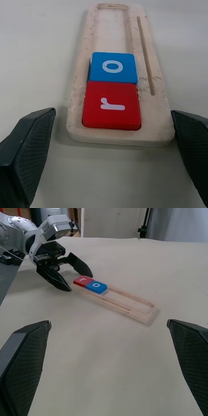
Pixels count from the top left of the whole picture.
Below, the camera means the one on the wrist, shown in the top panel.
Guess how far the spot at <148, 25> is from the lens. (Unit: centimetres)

18.1 cm.

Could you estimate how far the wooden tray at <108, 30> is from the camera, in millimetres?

160 mm.

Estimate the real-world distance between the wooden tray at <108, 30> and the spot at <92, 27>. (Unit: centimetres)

1.5 cm.

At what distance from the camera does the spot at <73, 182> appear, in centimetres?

8.3 cm.

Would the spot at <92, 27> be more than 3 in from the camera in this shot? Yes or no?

Yes.

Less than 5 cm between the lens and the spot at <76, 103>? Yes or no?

No.

